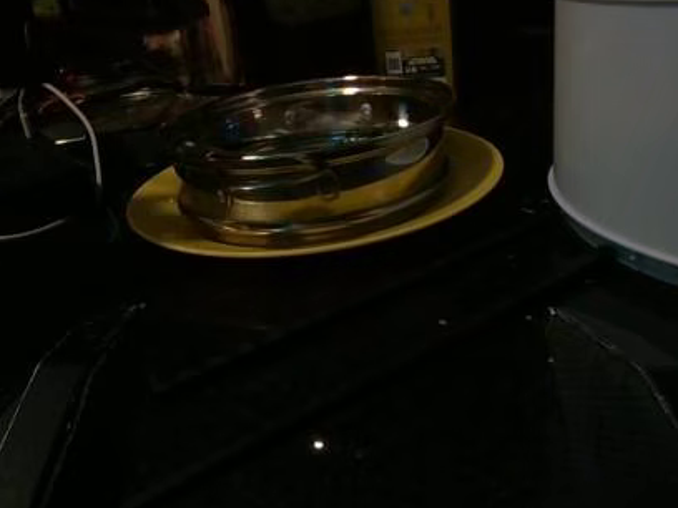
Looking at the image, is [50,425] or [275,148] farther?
[275,148]

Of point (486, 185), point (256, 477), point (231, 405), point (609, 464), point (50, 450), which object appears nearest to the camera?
point (50, 450)

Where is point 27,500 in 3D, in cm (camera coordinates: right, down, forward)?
(-3.1, 2.5, 6.5)

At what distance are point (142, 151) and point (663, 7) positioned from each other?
14.89 inches

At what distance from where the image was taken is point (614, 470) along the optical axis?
0.303ft

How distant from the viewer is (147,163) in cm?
50.8

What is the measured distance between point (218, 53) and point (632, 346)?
507 mm

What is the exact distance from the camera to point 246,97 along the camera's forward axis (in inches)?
17.41

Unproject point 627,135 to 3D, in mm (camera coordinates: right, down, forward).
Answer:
(113, -47, 272)

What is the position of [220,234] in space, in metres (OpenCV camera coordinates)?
(-0.062, -0.010, 0.342)

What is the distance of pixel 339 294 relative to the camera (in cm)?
30.1

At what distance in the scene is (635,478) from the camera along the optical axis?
3.43 inches

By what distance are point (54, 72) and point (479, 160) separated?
23.2 centimetres

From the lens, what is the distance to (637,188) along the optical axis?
0.275 meters

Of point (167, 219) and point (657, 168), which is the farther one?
point (167, 219)

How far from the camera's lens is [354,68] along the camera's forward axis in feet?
1.921

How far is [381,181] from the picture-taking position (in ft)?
1.083

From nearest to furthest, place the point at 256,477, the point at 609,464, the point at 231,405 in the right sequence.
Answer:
1. the point at 609,464
2. the point at 256,477
3. the point at 231,405

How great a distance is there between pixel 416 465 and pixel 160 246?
22.0cm

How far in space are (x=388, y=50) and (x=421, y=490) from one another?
0.455 meters

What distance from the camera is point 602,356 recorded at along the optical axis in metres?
0.095

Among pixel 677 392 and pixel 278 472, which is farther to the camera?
pixel 278 472
